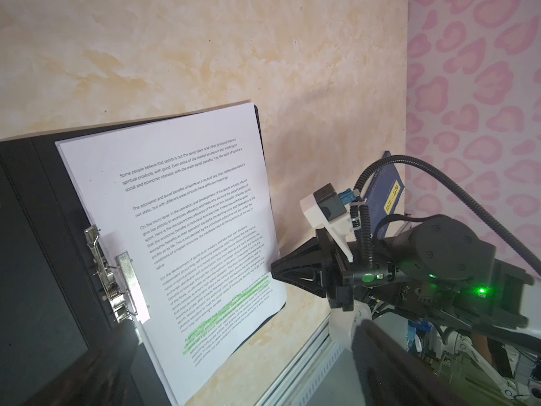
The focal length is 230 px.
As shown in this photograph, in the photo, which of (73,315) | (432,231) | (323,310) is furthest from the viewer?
(323,310)

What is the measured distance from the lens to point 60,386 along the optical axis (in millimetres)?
56

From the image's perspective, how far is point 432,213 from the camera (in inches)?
31.46

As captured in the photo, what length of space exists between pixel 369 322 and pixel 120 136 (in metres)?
0.23

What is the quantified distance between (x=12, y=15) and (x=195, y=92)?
0.14 metres

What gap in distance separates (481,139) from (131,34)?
82.2cm

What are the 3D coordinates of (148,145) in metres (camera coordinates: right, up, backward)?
(-0.121, 0.053, -0.210)

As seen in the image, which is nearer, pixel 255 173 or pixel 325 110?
pixel 255 173

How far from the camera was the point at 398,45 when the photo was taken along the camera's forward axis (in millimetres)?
600

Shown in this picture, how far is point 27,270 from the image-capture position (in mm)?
157

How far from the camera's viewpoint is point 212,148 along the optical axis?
0.26 metres

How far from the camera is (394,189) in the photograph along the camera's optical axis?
25.61 inches

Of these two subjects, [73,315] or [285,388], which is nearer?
[73,315]

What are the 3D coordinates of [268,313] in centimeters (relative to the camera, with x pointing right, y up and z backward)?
(-0.5, -16.6, -36.7)

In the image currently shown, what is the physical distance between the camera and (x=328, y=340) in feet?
1.71

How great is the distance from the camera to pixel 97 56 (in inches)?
6.91

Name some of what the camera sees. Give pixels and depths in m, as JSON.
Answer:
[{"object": "dark blue booklet", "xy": [385, 189], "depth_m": 0.615}, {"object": "top sheet", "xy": [195, 228], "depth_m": 0.258}]

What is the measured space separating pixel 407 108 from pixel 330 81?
0.45 meters
